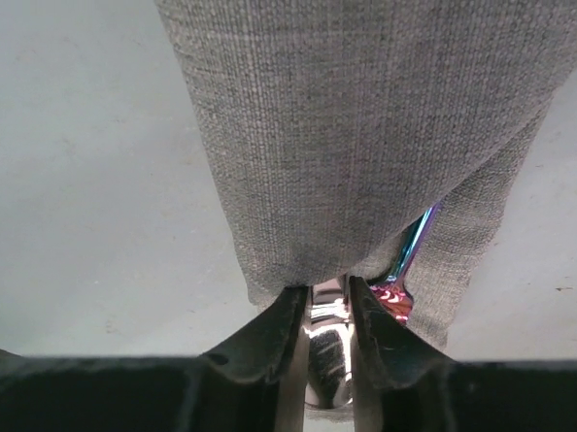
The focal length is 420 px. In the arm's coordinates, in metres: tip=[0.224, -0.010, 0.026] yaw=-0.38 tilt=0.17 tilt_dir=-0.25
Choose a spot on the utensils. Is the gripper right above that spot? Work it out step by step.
Utensils: pixel (329, 342)
Where the gripper would land: (330, 284)
Error right in the picture ≈ -0.003 m
Error up in the picture ≈ -0.019 m
Picture right, in the arm's axes = (cos(yaw), sin(yaw)) = (cos(-0.38), sin(-0.38)) = (0.929, -0.371)
Picture up, in the arm's axes = (-sin(yaw), cos(yaw)) = (0.371, 0.929)
Move = error right * picture right + error up * picture up = -0.003 * (0.929, -0.371) + (-0.019) * (0.371, 0.929) = (-0.010, -0.017) m
Target = tip + move = (0.224, -0.010) + (-0.010, -0.017) = (0.214, -0.027) m
Distance to move = sqrt((-0.010)^2 + (-0.017)^2) = 0.01972 m
Lined up (within 0.02 m)? 0.01972 < 0.02, so yes
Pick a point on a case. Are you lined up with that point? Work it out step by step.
Case: pixel (368, 126)
Where the gripper would land: (330, 284)
Error right in the picture ≈ 0.007 m
Error up in the picture ≈ 0.072 m
Picture right, in the arm's axes = (cos(yaw), sin(yaw)) = (cos(-0.38), sin(-0.38)) = (0.929, -0.371)
Picture up, in the arm's axes = (-sin(yaw), cos(yaw)) = (0.371, 0.929)
Move = error right * picture right + error up * picture up = 0.007 * (0.929, -0.371) + 0.072 * (0.371, 0.929) = (0.033, 0.064) m
Target = tip + move = (0.224, -0.010) + (0.033, 0.064) = (0.257, 0.054) m
Distance to move = sqrt(0.033^2 + 0.064^2) = 0.072 m
Lined up (within 0.02 m)? 0.072 >= 0.02, so no
